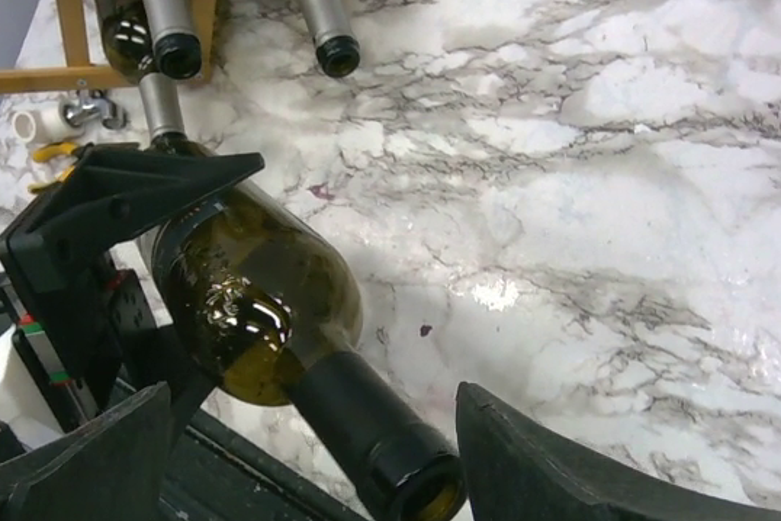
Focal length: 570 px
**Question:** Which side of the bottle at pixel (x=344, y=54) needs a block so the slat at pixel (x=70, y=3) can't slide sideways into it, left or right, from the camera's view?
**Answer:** Left

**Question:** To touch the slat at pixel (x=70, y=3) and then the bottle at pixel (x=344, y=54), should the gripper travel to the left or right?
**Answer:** Right

